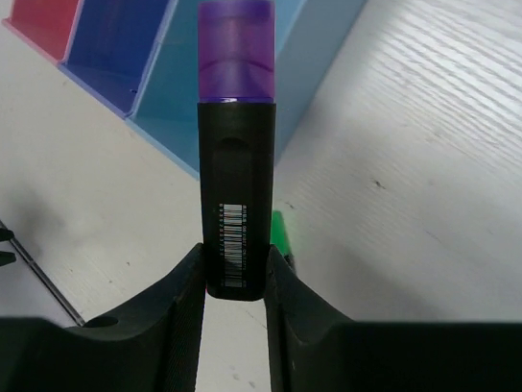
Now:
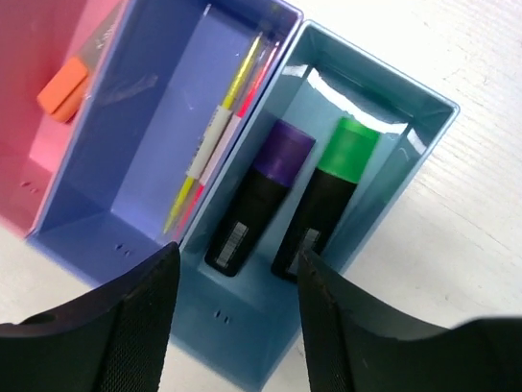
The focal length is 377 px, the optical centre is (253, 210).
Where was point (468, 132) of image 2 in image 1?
out of view
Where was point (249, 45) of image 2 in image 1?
out of view
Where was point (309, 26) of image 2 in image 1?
out of view
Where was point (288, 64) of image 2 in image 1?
out of view
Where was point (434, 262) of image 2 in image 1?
[422, 94]
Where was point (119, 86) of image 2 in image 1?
out of view
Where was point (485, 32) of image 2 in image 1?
out of view
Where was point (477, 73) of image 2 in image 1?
out of view
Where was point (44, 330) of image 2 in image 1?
on the gripper
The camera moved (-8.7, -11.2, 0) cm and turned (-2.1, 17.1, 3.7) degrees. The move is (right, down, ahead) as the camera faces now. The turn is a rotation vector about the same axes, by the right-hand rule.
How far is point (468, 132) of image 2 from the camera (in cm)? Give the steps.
Same point in image 1: out of view, so can't triangulate
Depth by eye ≈ 21.6 cm
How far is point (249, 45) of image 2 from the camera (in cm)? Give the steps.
Same point in image 1: out of view, so can't triangulate
Depth by eye ≈ 22.8 cm
